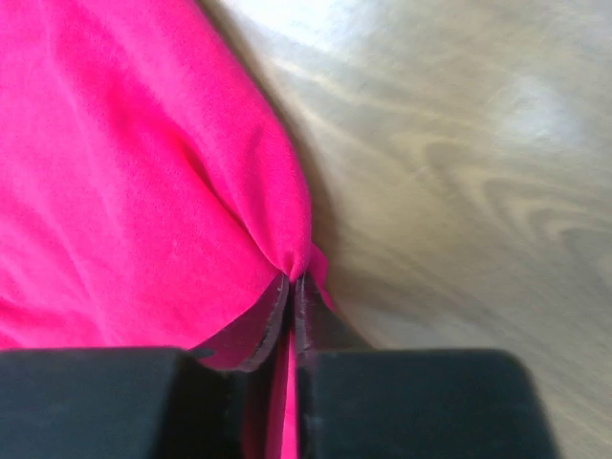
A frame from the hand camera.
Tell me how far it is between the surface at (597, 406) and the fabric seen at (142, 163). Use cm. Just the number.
19.7
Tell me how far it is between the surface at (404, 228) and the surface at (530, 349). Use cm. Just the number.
6.5
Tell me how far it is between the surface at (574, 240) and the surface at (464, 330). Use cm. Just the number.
5.0
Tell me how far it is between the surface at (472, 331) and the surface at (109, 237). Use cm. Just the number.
16.6
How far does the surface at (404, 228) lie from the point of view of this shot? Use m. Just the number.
0.138
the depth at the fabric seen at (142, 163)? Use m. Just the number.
0.154
